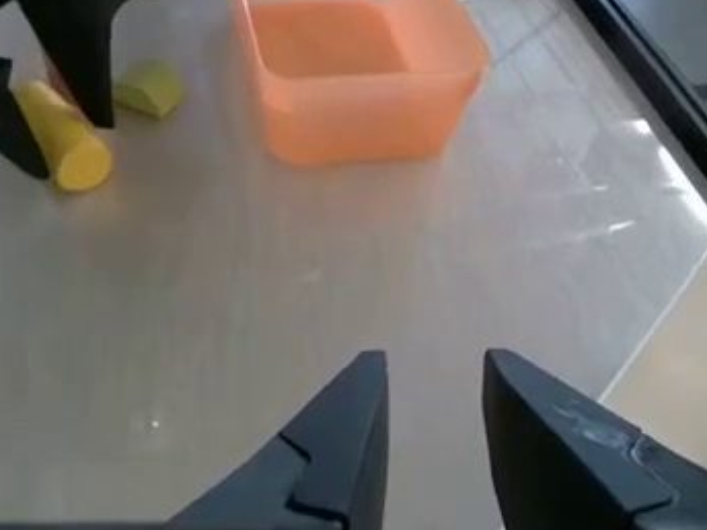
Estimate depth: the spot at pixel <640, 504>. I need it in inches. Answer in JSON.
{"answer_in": 2.4}
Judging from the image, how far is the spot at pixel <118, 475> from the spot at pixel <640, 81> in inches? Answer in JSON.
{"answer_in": 16.3}
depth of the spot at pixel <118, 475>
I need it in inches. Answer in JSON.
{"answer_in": 10.7}
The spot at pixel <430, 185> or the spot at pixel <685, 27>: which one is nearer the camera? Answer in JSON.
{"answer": "spot at pixel <430, 185>"}
